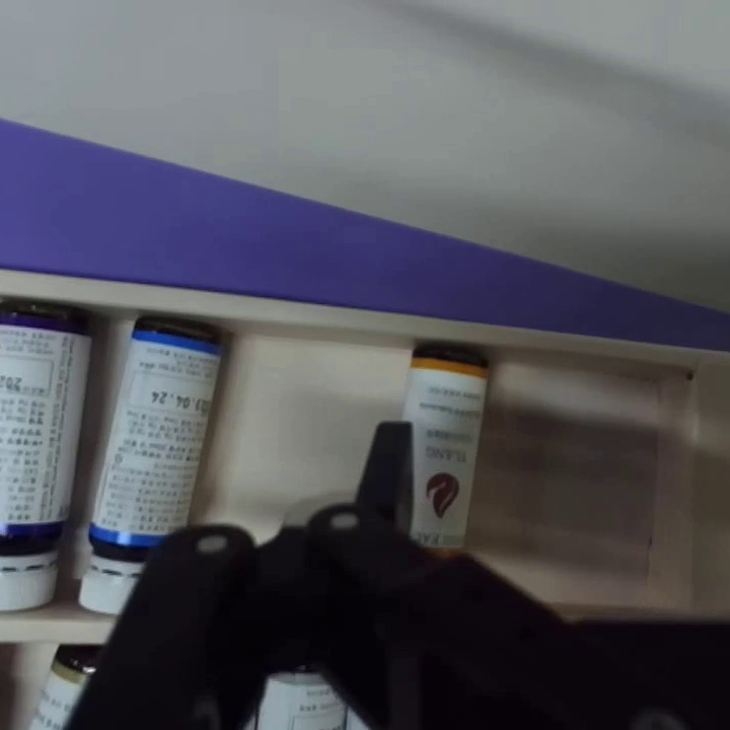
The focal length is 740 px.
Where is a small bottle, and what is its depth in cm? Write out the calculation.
Pixel: (39, 341)
Edge pixels: (2, 610), (45, 303)
Size in the image = √((45 − 2)² + (610 − 303)²) = 310 px
True size ≈ 8.0 cm
Distance = focal length × true size / size in the image = 740 × 8.0 / 310 = 19.1 cm
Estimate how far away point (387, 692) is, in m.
0.100
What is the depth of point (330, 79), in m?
0.240
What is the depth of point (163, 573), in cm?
10.0
